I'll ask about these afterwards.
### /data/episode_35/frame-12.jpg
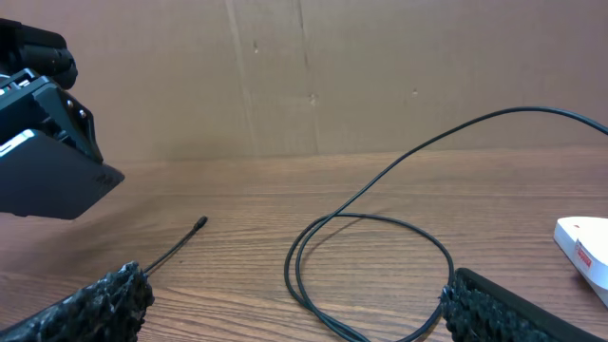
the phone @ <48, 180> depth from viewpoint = 268 mm
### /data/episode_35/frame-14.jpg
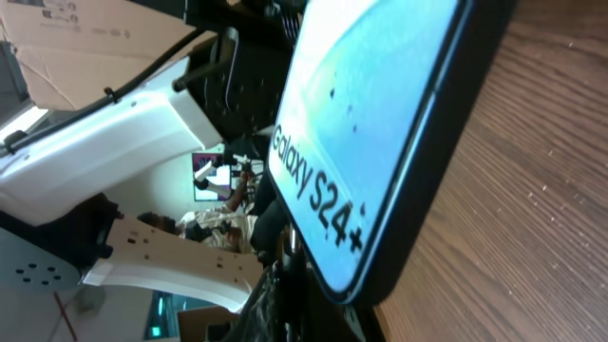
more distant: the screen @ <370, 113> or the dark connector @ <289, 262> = the dark connector
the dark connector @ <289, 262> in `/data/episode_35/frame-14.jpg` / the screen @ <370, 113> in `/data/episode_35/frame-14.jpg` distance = 53 mm
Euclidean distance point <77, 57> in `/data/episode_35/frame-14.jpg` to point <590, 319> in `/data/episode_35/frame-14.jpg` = 1025 mm
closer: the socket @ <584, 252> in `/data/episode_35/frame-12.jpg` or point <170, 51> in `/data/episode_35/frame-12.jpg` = the socket @ <584, 252> in `/data/episode_35/frame-12.jpg`
